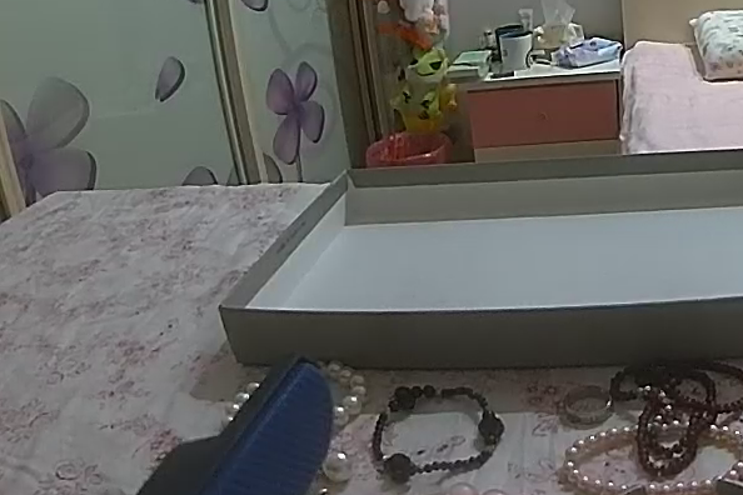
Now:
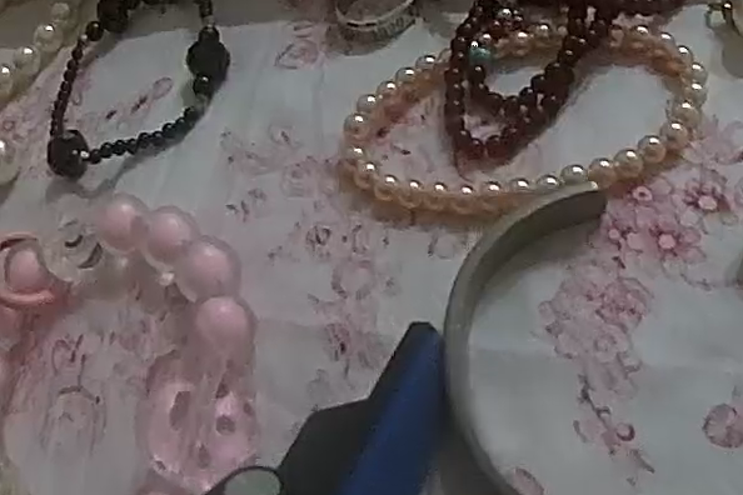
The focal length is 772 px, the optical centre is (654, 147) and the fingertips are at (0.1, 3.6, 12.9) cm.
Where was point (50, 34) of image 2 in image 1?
[354, 403]
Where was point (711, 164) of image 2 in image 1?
out of view
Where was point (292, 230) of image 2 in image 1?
out of view
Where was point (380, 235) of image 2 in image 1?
out of view
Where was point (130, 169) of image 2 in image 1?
[450, 477]
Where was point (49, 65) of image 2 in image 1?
[356, 419]
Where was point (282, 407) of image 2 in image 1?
out of view
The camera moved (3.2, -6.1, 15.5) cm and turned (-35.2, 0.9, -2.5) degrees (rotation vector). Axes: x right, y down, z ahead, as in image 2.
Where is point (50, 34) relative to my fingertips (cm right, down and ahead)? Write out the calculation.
Match in image 1: (354, 403)
Lens distortion: too large to triangulate
Depth: about 17.2 cm
Right of the camera: about -17.6 cm
Down from the camera: about -3.3 cm
Offset = (right, down, depth) - fingertips = (-17.6, -3.3, 17.2) - (0.1, 3.6, 12.9) = (-17.7, -6.9, 4.3) cm
Between the fingers? no
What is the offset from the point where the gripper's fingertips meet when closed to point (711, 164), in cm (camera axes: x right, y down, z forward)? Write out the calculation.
Match in image 1: out of view, so can't triangulate
Depth: about 14.8 cm
Right of the camera = (x - centre x) * depth / focal length = (711 - 654) * 14.8 / 772 = 1.1 cm
Down from the camera = (y - centre y) * depth / focal length = (164 - 147) * 14.8 / 772 = 0.3 cm
Offset = (right, down, depth) - fingertips = (1.1, 0.3, 14.8) - (0.1, 3.6, 12.9) = (1.0, -3.3, 1.9) cm
Between the fingers? no
